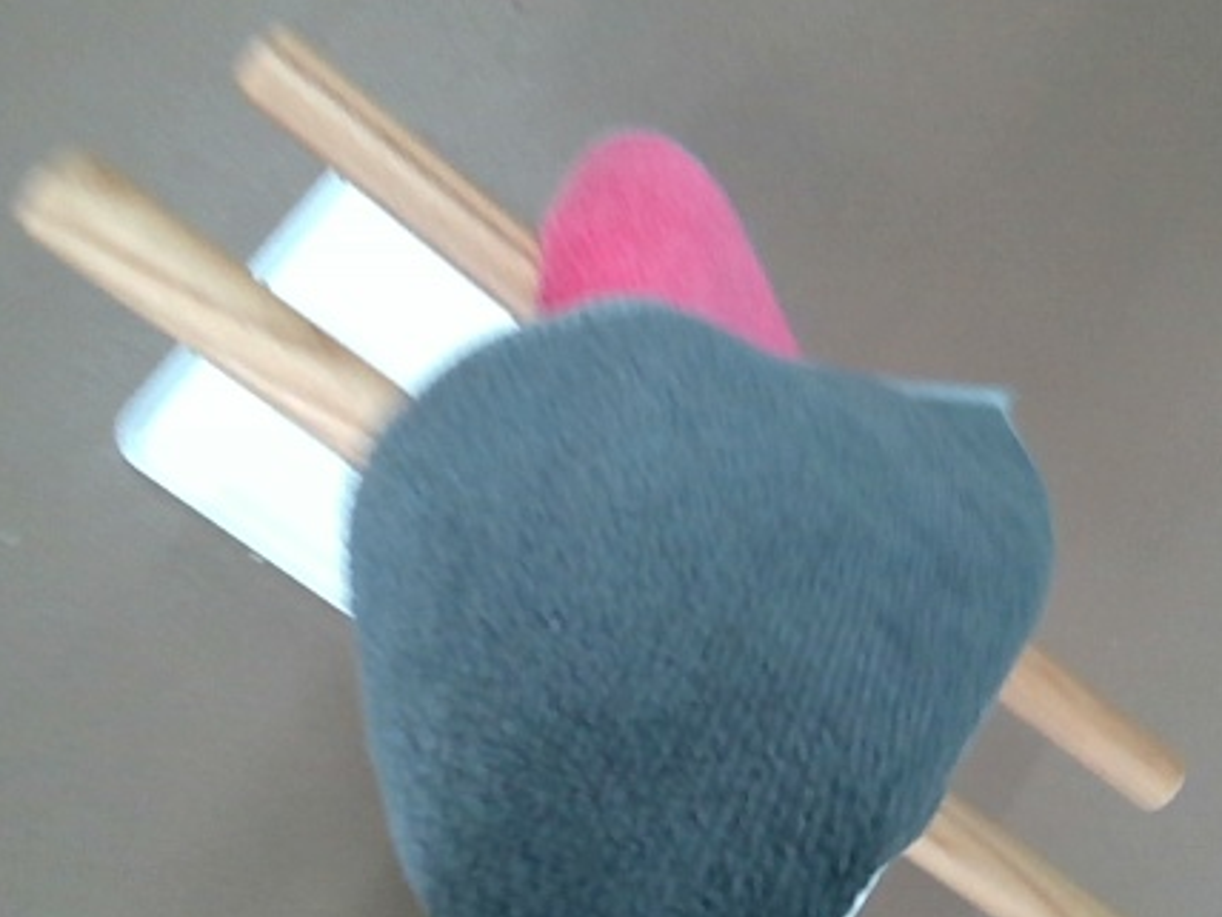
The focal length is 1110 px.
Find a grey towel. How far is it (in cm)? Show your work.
Location: (700, 595)
Opposite edges: (362, 489), (874, 868)
Size in the image = √((874 - 362)² + (868 - 489)²) = 637 px
True size ≈ 6.8 cm
Distance from the camera = focal length × true size / size in the image = 1110 × 6.8 / 637 = 11.8 cm
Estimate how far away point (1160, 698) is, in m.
0.37
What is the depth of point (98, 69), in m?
0.28
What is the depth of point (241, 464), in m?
0.28
